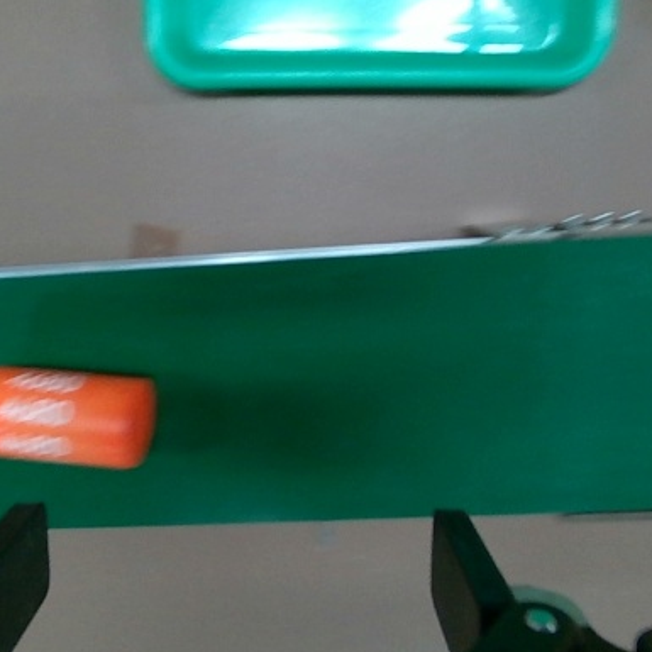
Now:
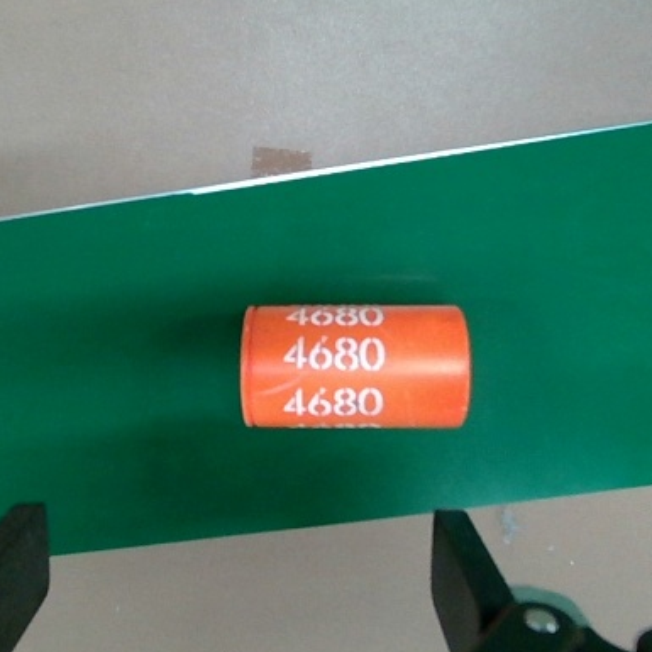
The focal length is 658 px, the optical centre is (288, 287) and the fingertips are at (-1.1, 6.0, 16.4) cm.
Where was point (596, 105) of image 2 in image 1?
[408, 213]
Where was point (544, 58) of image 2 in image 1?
[369, 174]
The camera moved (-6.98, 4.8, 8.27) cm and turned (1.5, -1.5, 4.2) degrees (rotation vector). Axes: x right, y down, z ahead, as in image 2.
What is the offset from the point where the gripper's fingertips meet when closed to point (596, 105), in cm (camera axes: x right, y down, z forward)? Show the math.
Match in image 1: (408, 213)
Lens distortion: small
Without the rotation = (408, 213) rotated by (-1.5, 1.5, -4.2) degrees = (420, 221)
Shift in x = 420 - 596 = -176 px
Pixels from centre = 420 - 288 = 132 px
Depth = (focal length * move right - pixels from centre * move ahead) / shift = (658 * (-6.98) - 132 * 8.27) / (-176) = (-4592.84 - 1091.64) / (-176) = -5684.48 / (-176) = 32.3 cm
Right of the camera: about 15.3 cm
Down from the camera: about -9.0 cm
From the fingertips = (right, down, depth) - fingertips = (15.3, -9.0, 32.3) - (-1.1, 6.0, 16.4) = (16.4, -15.0, 15.9) cm
Between the fingers? no
